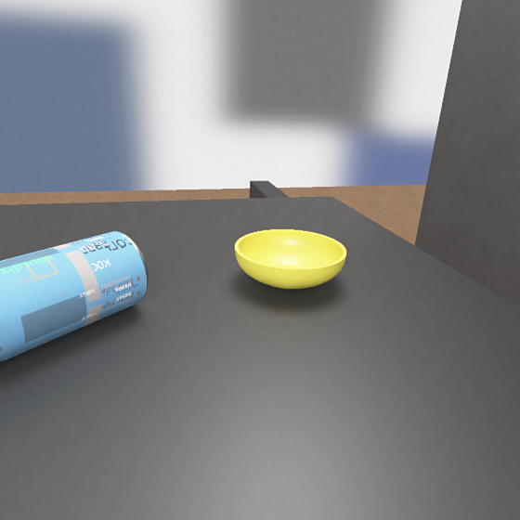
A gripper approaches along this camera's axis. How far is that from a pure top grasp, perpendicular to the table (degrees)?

67

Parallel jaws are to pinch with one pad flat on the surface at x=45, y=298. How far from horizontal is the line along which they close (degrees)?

23

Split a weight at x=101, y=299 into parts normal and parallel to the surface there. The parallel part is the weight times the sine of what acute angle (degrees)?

85

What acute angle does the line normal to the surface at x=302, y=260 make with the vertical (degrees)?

30

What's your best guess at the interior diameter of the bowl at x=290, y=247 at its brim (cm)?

9

